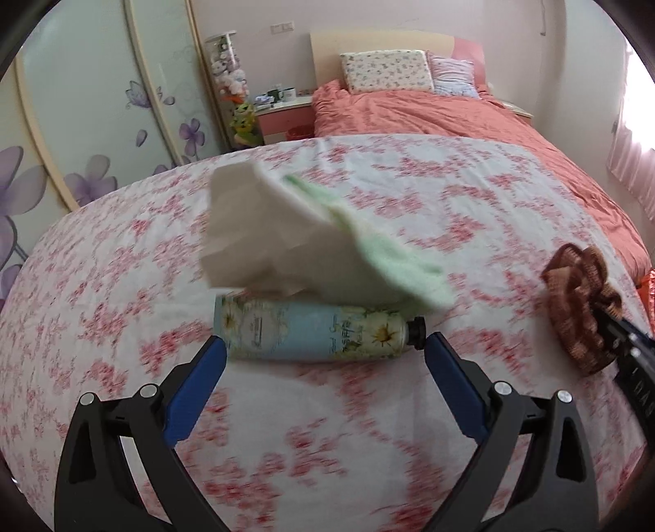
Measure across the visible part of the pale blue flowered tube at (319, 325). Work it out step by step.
Physical size: about 2.9 cm
Opposite edges: (316, 362), (321, 304)
Size in the image = sqrt((321 - 316)^2 + (362 - 304)^2) = 58 px
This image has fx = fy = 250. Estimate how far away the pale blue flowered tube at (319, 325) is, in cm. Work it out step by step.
Depth = focal length * physical size / size in the image = 250 * 2.9 / 58 = 12.5 cm
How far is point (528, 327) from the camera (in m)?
0.117
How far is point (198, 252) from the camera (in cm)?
19.2
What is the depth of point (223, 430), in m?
0.103
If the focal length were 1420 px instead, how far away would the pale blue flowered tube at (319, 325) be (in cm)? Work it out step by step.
Depth = focal length * physical size / size in the image = 1420 * 2.9 / 58 = 71.0 cm
